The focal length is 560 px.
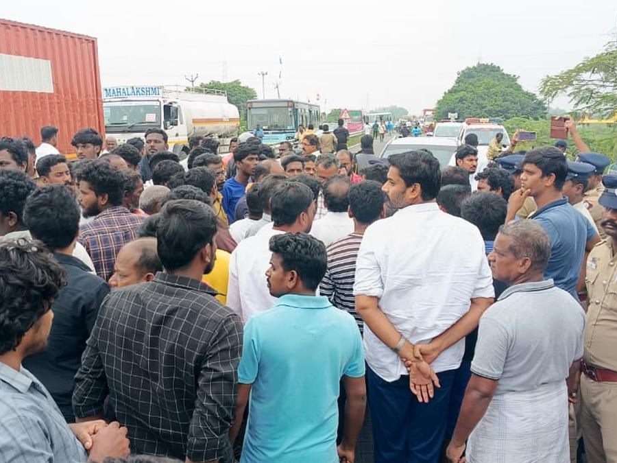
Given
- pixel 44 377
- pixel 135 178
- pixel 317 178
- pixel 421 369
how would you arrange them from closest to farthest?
pixel 44 377 < pixel 421 369 < pixel 135 178 < pixel 317 178

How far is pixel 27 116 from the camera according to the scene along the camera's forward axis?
9.84m

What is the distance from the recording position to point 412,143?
32.5 feet

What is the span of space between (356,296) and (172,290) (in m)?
1.16

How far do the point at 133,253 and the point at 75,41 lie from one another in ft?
34.3

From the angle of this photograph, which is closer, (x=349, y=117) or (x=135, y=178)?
(x=135, y=178)

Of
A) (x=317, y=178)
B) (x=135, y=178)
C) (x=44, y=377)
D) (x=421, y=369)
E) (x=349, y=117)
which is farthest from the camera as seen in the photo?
(x=349, y=117)

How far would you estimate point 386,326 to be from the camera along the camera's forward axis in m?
2.88

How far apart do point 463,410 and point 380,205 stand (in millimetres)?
1395

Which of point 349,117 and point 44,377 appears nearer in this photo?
point 44,377

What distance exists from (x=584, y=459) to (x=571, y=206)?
5.25ft

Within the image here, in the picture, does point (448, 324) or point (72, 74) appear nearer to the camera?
point (448, 324)

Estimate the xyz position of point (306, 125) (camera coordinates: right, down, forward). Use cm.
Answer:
(-12, -525, 2755)

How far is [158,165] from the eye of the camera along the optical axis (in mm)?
5474

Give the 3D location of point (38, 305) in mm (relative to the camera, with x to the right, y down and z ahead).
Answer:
(-818, 225, 1696)

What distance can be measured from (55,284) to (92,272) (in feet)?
3.21

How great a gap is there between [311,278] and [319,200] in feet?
10.6

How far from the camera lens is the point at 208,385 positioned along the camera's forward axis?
2032mm

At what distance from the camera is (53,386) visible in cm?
244

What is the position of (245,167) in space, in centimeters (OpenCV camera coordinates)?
(-69, -71, 615)

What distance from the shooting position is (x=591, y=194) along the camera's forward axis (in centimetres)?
546

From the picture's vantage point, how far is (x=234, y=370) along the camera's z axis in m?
2.05

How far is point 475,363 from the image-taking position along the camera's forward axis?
2525 millimetres
